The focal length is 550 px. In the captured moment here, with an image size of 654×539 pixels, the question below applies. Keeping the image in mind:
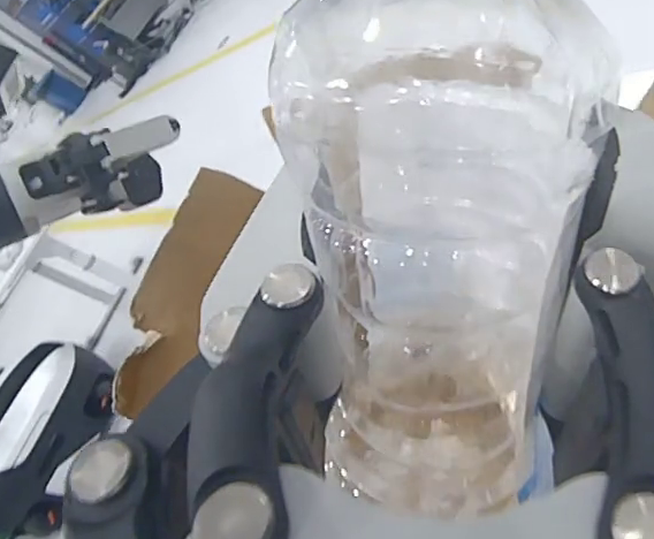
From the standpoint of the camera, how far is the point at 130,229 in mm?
3516

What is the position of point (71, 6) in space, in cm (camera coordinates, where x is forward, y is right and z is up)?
(588.3, -265.4, 269.5)

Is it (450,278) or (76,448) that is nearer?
(450,278)

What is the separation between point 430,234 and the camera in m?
0.09

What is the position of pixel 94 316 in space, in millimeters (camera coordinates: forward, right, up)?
(3218, -1163, -207)

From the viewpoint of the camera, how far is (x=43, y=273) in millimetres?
2924

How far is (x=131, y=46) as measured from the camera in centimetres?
555.8

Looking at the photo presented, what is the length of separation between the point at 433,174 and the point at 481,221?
0.037 feet

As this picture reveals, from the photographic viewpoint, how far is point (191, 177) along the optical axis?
321.4cm

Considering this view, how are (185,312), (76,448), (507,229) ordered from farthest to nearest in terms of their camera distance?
(76,448) → (185,312) → (507,229)

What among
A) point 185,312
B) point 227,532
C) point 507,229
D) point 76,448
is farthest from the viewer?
point 76,448

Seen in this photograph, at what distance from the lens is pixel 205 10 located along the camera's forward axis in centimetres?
519.1

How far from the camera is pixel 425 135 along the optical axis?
0.264 feet

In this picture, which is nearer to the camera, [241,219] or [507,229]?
[507,229]

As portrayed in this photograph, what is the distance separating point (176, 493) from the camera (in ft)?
0.27

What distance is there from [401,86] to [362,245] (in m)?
0.03

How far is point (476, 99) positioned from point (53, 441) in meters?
2.51

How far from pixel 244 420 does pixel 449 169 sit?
1.71 inches

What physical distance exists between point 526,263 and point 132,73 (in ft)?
20.22

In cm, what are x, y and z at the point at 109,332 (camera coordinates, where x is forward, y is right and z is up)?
(301.3, -101.7, -27.0)

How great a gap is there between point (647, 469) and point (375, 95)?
0.200 ft

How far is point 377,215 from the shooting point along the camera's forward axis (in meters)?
0.09
